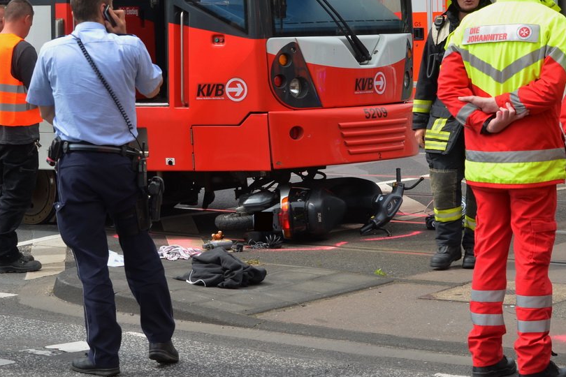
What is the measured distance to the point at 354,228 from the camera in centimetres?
1969

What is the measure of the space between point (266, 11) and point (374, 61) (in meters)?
1.58

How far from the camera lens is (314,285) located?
47.3 ft

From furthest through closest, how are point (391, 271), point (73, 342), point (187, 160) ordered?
point (187, 160), point (391, 271), point (73, 342)

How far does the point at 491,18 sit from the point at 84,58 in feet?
6.50

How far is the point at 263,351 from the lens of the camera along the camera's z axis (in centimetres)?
1170

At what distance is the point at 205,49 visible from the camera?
59.8 feet

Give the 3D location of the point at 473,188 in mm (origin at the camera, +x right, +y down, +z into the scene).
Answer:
(891, -2, 10469)

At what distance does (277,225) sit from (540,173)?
8.36 m

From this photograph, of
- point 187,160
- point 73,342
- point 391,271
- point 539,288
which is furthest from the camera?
point 187,160

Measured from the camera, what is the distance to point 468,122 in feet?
33.7

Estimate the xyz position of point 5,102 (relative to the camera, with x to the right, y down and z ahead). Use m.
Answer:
(-2.03, -0.63, 16.39)

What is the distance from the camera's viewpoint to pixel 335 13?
18596mm

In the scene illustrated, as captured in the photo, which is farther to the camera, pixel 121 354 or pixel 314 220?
pixel 314 220

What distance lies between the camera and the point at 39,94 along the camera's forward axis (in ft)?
35.8

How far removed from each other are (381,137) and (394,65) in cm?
86

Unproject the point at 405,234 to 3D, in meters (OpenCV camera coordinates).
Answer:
(1.04, 0.39, 18.95)

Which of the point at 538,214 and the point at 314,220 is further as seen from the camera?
the point at 314,220

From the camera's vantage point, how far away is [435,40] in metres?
15.6

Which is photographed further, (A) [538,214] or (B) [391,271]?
(B) [391,271]

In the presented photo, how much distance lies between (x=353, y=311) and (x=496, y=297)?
3.10 m

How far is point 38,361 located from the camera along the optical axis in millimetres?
11253

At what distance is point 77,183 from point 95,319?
649 mm
